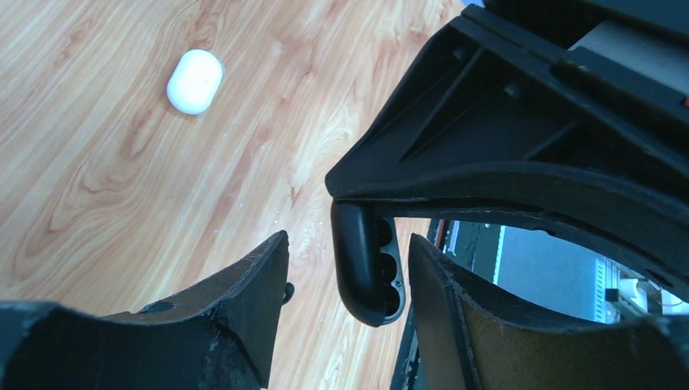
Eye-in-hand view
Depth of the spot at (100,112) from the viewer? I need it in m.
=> 0.302
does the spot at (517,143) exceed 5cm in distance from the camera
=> yes
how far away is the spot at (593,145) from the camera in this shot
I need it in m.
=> 0.082
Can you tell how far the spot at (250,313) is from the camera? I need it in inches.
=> 3.6
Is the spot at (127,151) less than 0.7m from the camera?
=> yes
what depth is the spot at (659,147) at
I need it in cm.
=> 6.8
